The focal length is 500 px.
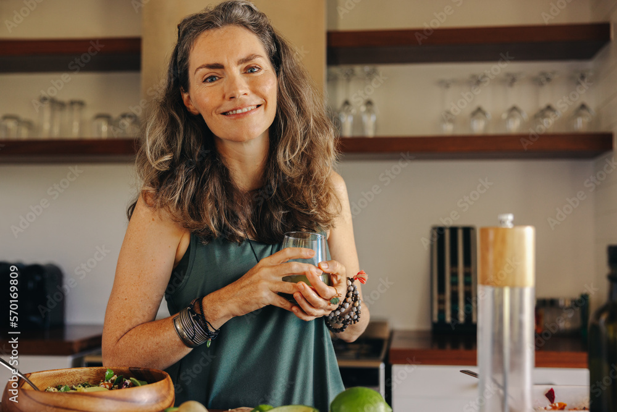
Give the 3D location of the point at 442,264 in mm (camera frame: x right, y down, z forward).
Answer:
(645, 280, 2434)

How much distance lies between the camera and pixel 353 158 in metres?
2.47

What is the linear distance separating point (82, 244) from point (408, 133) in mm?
1868

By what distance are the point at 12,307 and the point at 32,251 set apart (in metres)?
0.38

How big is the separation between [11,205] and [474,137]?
98.6 inches

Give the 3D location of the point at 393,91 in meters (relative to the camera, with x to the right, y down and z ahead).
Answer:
(0.44, -0.60, 2.63)

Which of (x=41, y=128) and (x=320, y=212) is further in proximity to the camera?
(x=41, y=128)

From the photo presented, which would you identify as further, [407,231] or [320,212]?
[407,231]

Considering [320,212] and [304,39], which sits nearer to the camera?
[320,212]

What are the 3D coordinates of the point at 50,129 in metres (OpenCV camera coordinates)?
(-1.38, -0.41, 2.69)

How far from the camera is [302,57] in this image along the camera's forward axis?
2.30 m

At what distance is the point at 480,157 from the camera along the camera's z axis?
8.02 feet

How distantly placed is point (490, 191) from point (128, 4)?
222 cm

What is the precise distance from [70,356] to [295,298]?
5.59ft

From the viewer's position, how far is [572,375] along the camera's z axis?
194cm

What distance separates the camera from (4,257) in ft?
9.22

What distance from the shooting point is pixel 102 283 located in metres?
2.73

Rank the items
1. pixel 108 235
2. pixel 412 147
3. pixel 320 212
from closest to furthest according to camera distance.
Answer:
pixel 320 212 < pixel 412 147 < pixel 108 235

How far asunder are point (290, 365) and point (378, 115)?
1.81 m

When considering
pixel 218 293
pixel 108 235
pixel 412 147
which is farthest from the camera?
pixel 108 235

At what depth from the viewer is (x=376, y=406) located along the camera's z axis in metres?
0.65

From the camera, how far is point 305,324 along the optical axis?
1.11 m

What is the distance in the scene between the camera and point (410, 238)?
8.53 ft
